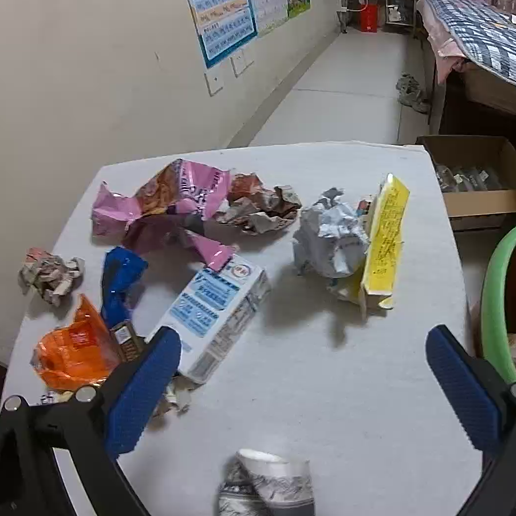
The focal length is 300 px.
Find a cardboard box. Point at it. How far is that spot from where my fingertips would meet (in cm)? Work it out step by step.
Where the fingertips would meet: pixel (306, 327), depth ≈ 12.9 cm
Cardboard box: pixel (211, 313), depth ≈ 23.0 cm
Forward = object depth − fingertip depth = 23.0 − 12.9 = 10.1 cm
Right of the fingertips ≈ -7.5 cm
Down from the fingertips ≈ 1.9 cm
Distance = √(forward² + right² + down²) = √(10.1² + (-7.5)² + 1.9²) = 12.7 cm
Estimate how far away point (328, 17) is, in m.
1.810
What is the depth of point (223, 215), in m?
0.291
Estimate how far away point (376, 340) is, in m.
0.241
